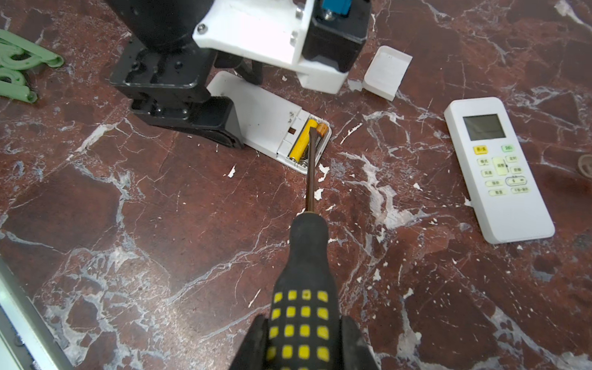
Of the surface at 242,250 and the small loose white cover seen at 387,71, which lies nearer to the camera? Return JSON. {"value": "surface at 242,250"}
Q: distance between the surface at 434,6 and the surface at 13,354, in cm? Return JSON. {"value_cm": 52.1}
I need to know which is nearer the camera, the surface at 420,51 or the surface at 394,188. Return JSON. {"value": "surface at 394,188"}
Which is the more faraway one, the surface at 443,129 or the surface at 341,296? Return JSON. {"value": "surface at 443,129"}
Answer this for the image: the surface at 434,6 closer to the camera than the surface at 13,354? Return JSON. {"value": false}
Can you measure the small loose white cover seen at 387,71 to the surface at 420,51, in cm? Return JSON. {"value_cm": 5.5}
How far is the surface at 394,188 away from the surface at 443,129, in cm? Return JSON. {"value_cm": 8.4}
